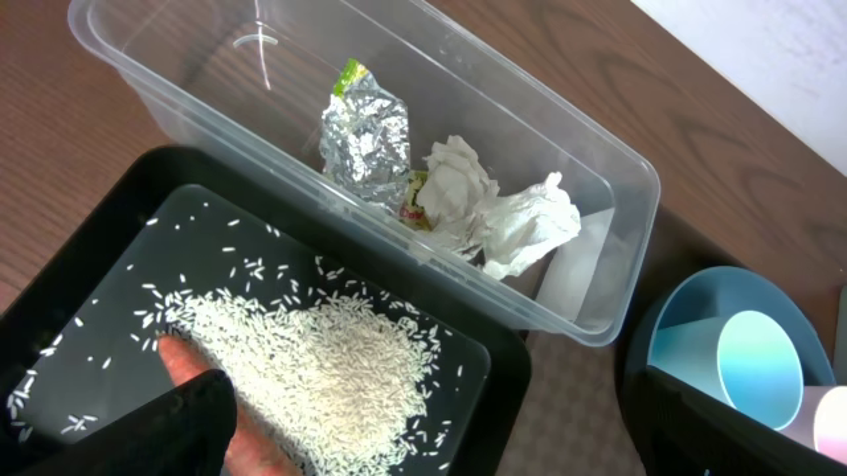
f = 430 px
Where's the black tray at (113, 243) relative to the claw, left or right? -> left
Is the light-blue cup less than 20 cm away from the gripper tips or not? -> No
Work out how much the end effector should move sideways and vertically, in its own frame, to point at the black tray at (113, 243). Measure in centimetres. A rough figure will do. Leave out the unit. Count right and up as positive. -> [-18, -4]
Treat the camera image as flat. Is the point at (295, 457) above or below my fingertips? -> Below
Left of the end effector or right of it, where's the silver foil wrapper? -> left
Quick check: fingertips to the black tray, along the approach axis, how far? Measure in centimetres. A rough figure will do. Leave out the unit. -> 15
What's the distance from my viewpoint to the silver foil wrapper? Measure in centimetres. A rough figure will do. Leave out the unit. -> 28
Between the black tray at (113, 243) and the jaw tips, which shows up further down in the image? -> The jaw tips
